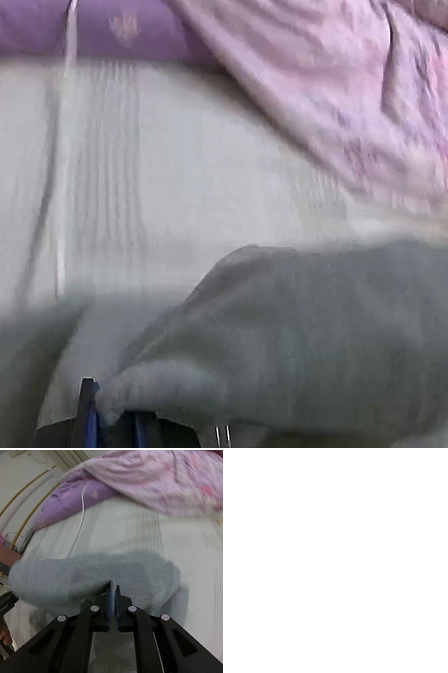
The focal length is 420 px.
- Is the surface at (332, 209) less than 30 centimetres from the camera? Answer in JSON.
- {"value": false}
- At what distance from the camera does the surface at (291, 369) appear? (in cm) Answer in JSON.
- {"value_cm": 11.3}
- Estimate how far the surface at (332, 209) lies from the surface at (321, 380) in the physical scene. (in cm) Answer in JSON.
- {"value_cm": 31.8}
